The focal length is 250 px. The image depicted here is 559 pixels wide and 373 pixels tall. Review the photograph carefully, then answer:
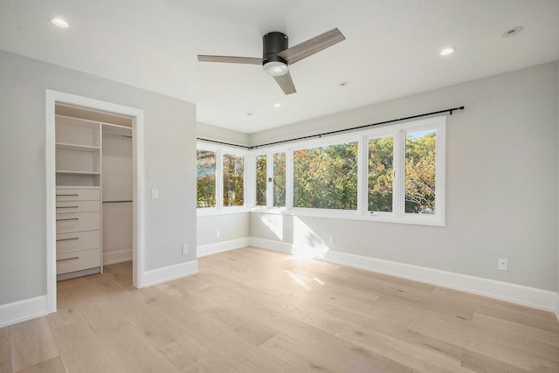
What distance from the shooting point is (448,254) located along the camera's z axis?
3168mm

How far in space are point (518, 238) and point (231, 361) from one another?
10.4 ft

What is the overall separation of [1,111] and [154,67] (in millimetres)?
1397

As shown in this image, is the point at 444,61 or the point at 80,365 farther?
the point at 444,61

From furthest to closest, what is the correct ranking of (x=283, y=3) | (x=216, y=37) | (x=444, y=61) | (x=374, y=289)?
(x=374, y=289) → (x=444, y=61) → (x=216, y=37) → (x=283, y=3)

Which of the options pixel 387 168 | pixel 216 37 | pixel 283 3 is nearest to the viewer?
pixel 283 3

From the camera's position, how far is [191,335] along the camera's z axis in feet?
7.04

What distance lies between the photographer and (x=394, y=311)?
255 centimetres

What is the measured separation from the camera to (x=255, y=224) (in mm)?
5473

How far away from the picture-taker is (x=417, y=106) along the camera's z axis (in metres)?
3.39

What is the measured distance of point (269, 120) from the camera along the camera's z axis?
15.2ft

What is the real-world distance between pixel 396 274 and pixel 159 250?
10.8 feet

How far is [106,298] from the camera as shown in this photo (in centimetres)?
285

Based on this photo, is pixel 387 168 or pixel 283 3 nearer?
pixel 283 3

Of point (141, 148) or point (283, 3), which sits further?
point (141, 148)

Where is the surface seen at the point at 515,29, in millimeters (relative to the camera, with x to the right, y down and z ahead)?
(1895, -1261, 2018)

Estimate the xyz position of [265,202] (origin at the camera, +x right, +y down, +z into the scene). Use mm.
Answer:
(-317, 346, 5539)

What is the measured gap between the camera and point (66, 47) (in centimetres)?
227

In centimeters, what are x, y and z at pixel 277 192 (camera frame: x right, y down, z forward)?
(-5, 13, 534)

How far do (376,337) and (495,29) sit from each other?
2.69 metres

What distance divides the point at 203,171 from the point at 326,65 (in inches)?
122

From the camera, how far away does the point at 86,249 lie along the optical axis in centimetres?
358

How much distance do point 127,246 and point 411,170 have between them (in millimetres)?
4769
